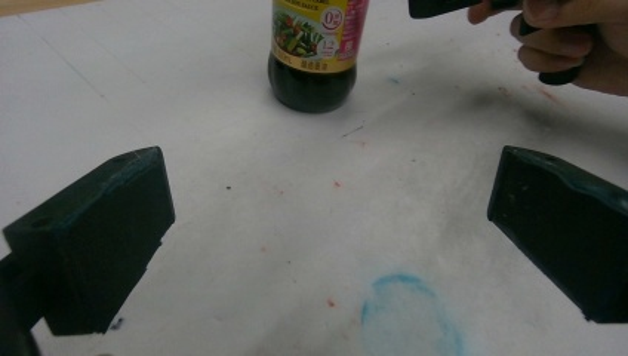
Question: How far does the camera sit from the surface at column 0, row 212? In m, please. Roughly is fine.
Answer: Roughly 0.15 m.

